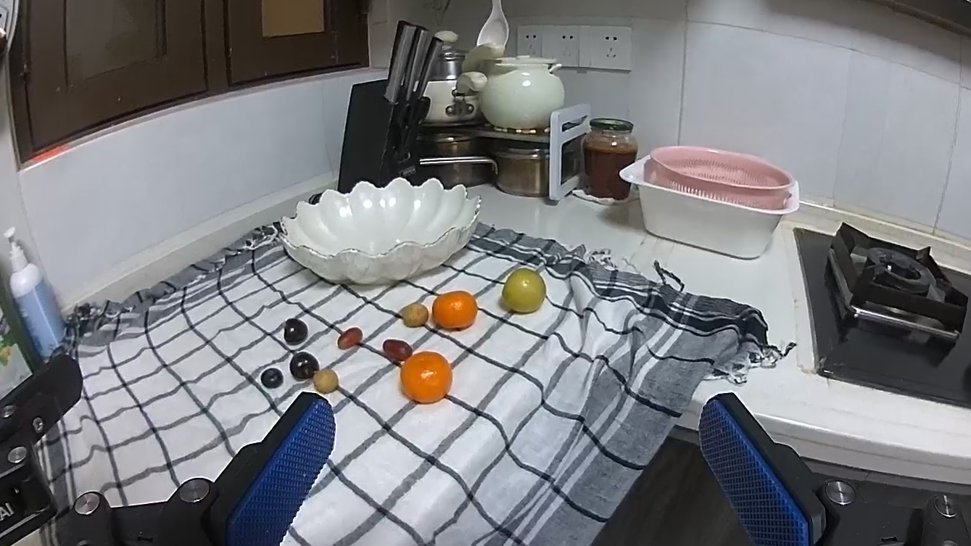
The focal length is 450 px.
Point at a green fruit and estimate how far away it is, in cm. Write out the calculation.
Location: (524, 291)
Opposite edges: (518, 312), (530, 270)
Apparent span = sqrt((530 - 518)^2 + (312 - 270)^2) = 44 px
Actual span ≈ 4.7 cm
Distance = focal length * actual span / apparent span = 450 * 4.7 / 44 = 48.1 cm
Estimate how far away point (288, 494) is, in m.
0.078
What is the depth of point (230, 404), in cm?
33.6
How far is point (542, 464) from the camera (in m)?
0.367
